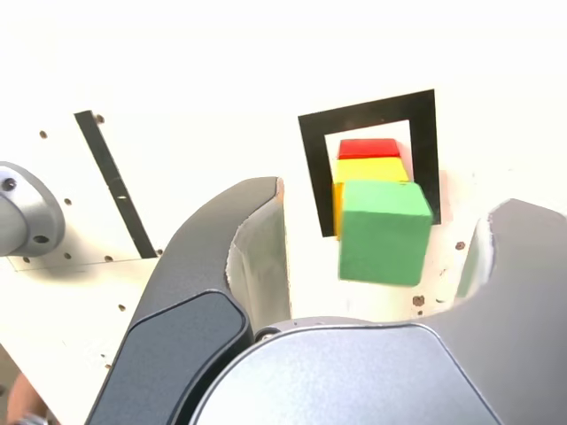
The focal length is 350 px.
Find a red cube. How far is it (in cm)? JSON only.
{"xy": [368, 148], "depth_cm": 23.6}
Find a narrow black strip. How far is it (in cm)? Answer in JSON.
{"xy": [112, 183], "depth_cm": 32.0}
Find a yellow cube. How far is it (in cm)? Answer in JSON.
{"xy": [367, 170], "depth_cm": 20.5}
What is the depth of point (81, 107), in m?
0.292
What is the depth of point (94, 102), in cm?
28.8
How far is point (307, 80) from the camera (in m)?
0.248
